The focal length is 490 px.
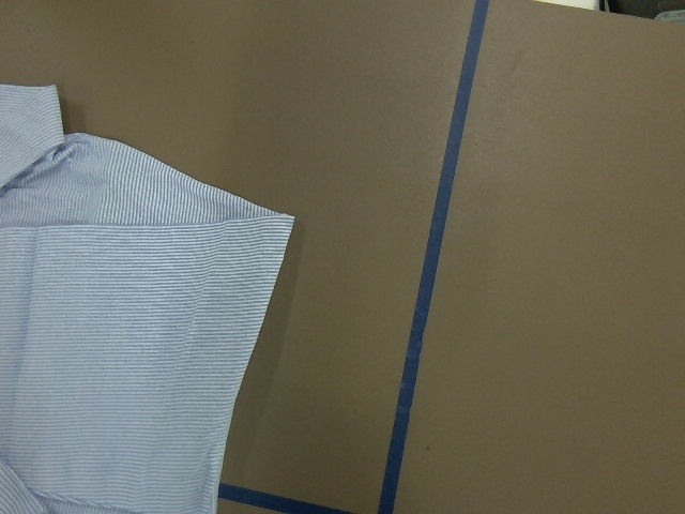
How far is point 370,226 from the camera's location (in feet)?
1.195

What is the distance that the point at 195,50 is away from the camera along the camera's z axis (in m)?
0.390

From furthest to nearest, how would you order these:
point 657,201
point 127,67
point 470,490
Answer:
point 127,67 > point 657,201 > point 470,490

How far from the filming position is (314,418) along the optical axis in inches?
13.60

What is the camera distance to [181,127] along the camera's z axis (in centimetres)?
38.1

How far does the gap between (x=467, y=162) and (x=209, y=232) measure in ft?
0.652

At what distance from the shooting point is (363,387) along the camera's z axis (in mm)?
347

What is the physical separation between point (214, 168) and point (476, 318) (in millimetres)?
223

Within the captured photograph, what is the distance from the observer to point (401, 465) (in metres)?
0.339

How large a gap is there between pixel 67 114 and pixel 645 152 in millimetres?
441

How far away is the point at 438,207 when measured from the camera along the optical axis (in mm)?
364

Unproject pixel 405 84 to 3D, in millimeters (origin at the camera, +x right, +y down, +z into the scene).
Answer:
(47, -131, 379)

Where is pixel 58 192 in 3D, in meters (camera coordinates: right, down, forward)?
(-0.218, -0.048, 0.377)

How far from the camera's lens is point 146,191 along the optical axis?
374 millimetres

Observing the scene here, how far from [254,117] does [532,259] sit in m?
0.233

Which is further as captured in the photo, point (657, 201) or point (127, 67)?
point (127, 67)

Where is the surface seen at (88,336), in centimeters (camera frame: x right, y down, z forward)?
(-18.5, 5.9, 35.8)

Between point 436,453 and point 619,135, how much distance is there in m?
0.267

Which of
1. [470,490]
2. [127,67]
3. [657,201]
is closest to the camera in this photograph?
[470,490]

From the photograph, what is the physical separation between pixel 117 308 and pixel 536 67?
0.361 metres

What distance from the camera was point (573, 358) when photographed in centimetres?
34.5

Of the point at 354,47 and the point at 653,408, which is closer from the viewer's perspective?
the point at 653,408

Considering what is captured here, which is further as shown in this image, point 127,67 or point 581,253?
point 127,67
